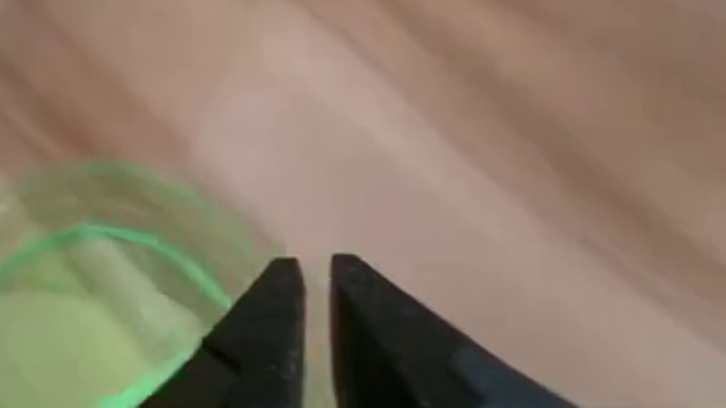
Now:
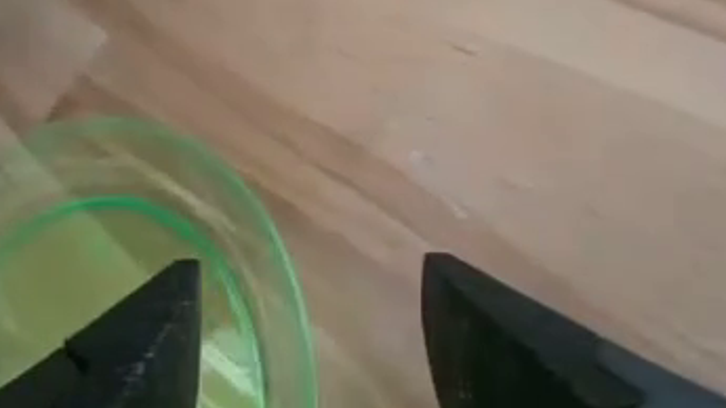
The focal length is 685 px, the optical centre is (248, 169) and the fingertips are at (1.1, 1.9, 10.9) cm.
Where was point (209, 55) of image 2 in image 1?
[83, 37]
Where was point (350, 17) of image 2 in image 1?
[187, 23]
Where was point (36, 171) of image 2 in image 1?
out of view
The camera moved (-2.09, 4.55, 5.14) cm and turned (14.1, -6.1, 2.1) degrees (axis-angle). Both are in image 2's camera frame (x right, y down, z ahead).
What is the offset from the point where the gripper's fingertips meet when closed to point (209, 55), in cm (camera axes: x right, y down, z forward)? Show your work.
Same point in image 1: (83, 37)
Lens distortion: small
With the camera's turn undone = (83, 37) rotated by (-14.1, 6.1, -2.1) degrees = (159, 213)
Disparity in y = 213 - 55 = 158 px
Pixels from centre = 213 - 169 = 44 px
Depth = (focal length * move down - pixels from centre * move ahead) / disparity = (685 * 4.55 - 44 * 5.14) / 158 = (3116.75 - 226.16) / 158 = 2890.59 / 158 = 18.3 cm
Right of the camera = (x - centre x) * depth / focal length = (209 - 248) * 18.3 / 685 = -1.0 cm
Down from the camera = (y - centre y) * depth / focal length = (55 - 169) * 18.3 / 685 = -3.0 cm
From the fingertips = (right, down, depth) - fingertips = (-1.0, -3.0, 18.3) - (1.1, 1.9, 10.9) = (-2.1, -4.9, 7.4) cm
If I closed now, would that point be between the fingertips? no
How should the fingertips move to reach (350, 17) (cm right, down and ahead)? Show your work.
Same point in image 1: (187, 23)
Lens distortion: small
With the camera's turn undone = (187, 23) rotated by (-14.1, 6.1, -2.1) degrees = (259, 195)
Disparity in y = 195 - 17 = 178 px
Pixels from centre = 195 - 169 = 26 px
Depth = (focal length * move down - pixels from centre * move ahead) / disparity = (685 * 4.55 - 26 * 5.14) / 178 = (3116.75 - 133.64) / 178 = 2983.11 / 178 = 16.8 cm
Right of the camera = (x - centre x) * depth / focal length = (350 - 248) * 16.8 / 685 = 2.5 cm
Down from the camera = (y - centre y) * depth / focal length = (17 - 169) * 16.8 / 685 = -3.7 cm
From the fingertips = (right, down, depth) - fingertips = (2.5, -3.7, 16.8) - (1.1, 1.9, 10.9) = (1.4, -5.6, 5.9) cm
If I closed now, would that point be between the fingertips? no
